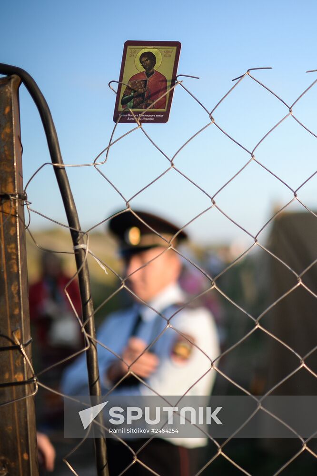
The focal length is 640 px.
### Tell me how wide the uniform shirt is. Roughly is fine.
The real-world width of the uniform shirt is close to 0.6 m.

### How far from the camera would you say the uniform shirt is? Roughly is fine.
In this image, the depth of the uniform shirt is roughly 2.4 m.

